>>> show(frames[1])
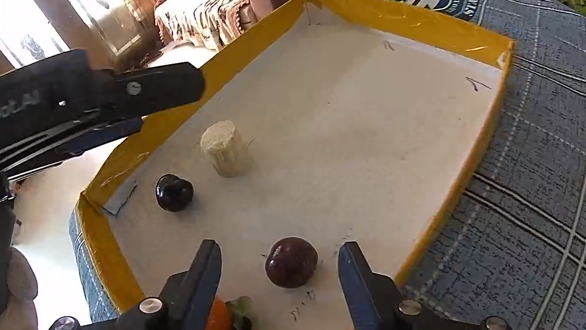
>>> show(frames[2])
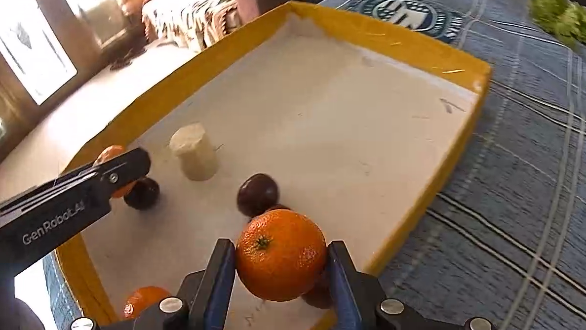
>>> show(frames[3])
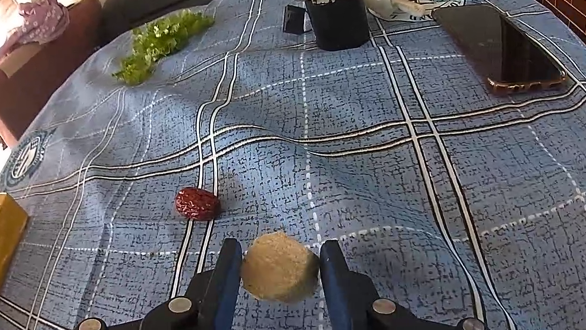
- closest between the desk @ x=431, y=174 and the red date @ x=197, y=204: the desk
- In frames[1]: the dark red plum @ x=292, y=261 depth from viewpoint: 0.153 m
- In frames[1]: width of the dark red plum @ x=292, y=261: 0.027 m
